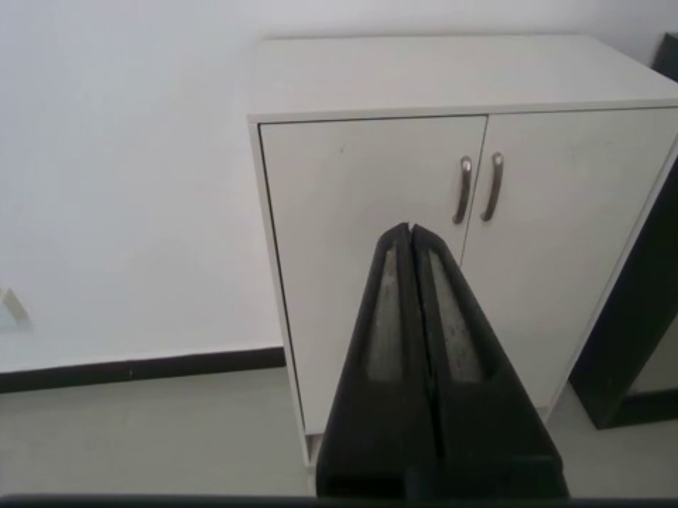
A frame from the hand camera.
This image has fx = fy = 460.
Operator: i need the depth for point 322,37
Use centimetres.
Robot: about 66 centimeters
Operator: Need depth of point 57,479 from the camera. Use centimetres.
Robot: about 96 centimeters
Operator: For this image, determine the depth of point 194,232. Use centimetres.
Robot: about 86 centimeters
